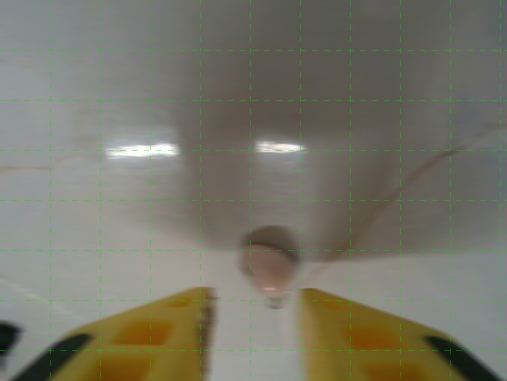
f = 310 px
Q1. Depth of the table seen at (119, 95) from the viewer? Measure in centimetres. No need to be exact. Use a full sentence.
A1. The camera depth at the table seen at (119, 95) is 7 centimeters.

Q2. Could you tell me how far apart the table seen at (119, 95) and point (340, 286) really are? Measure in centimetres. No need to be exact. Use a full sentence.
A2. A string stretched from the table seen at (119, 95) to point (340, 286) would measure 9 centimeters.

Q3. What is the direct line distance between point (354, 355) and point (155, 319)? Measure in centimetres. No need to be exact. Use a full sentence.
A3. The real-world distance between point (354, 355) and point (155, 319) is approximately 4 centimeters.

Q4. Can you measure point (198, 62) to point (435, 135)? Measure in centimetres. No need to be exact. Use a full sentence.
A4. Taking depth into account, point (198, 62) and point (435, 135) are 5 centimeters apart.

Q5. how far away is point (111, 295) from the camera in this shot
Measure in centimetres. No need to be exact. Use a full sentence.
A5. Point (111, 295) lies at roughly 13 centimeters from the camera.

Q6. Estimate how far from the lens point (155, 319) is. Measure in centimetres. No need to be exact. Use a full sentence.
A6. Point (155, 319) appears at a camera distance of 7 centimeters.

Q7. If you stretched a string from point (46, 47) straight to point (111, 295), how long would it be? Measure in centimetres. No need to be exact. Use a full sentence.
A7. The direct distance between point (46, 47) and point (111, 295) works out to 10 centimeters.

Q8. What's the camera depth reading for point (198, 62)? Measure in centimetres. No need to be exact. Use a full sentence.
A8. Point (198, 62) sits 6 centimeters from the camera.

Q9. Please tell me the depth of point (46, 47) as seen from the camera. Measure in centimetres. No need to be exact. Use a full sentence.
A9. Point (46, 47) lies at roughly 6 centimeters from the camera.

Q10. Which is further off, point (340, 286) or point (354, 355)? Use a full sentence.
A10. In this photo, of point (340, 286) and point (354, 355), the more distant one is point (340, 286).

